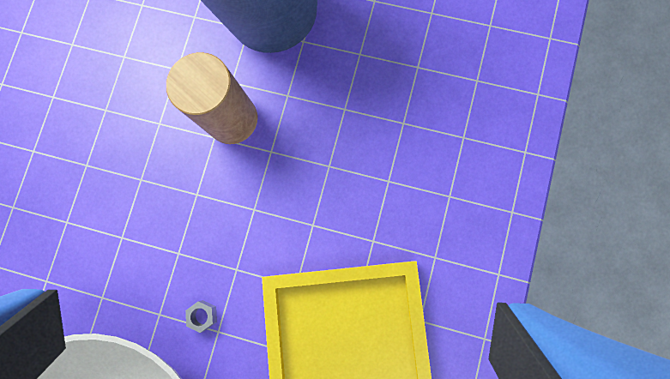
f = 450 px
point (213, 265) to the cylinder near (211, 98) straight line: 4.2 inches
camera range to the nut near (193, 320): 10.7 inches
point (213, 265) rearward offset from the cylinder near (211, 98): 1.9 inches
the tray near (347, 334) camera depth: 10.5 inches
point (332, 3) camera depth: 12.0 inches
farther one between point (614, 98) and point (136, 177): point (614, 98)
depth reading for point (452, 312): 10.5 inches
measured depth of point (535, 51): 11.4 inches
